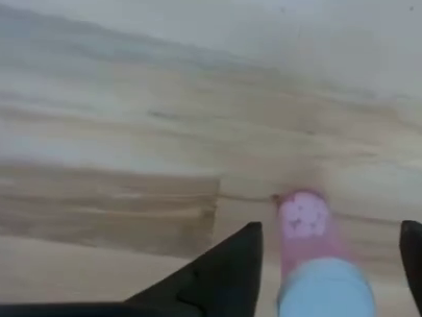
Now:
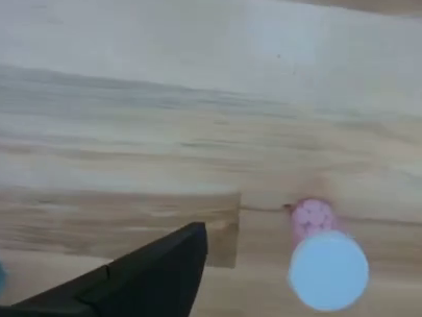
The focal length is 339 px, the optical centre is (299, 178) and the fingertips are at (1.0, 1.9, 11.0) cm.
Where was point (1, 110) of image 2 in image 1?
out of view
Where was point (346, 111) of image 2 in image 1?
[356, 90]
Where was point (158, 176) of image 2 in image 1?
[119, 151]
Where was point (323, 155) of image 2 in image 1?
[322, 141]
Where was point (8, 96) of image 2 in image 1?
out of view
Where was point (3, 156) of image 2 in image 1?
out of view
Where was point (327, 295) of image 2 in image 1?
out of view
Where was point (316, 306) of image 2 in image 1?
out of view
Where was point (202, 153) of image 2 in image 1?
[176, 127]
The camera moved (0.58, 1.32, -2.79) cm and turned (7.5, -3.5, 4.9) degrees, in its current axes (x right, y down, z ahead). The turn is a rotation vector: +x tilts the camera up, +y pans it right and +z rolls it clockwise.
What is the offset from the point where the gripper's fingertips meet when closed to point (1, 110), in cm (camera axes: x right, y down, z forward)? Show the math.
Same point in image 1: out of view, so can't triangulate
Estimated depth: about 15.2 cm
Right of the camera: about -13.6 cm
Down from the camera: about -3.1 cm
Offset = (right, down, depth) - fingertips = (-13.6, -3.1, 15.2) - (1.0, 1.9, 11.0) = (-14.6, -5.0, 4.2) cm
Between the fingers? no
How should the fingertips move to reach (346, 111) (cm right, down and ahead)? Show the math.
Same point in image 1: (356, 90)
Lens distortion: small
Corrected for the turn = (356, 90) rotated by (-7.5, 3.5, -4.9) degrees = (370, 130)
Disparity in x = 370 - 346 = 24 px
Pixels from centre = 370 - 299 = 71 px
Depth = (focal length * move right - pixels from centre * move ahead) / disparity = (339 * 0.58 - 71 * (-2.79)) / 24 = (196.62 - (-198.09)) / 24 = 394.71 / 24 = 16.4 cm
Right of the camera = (x - centre x) * depth / focal length = (346 - 299) * 16.4 / 339 = 2.3 cm
Down from the camera = (y - centre y) * depth / focal length = (111 - 178) * 16.4 / 339 = -3.2 cm
Offset = (right, down, depth) - fingertips = (2.3, -3.2, 16.4) - (1.0, 1.9, 11.0) = (1.3, -5.1, 5.4) cm
Between the fingers? no
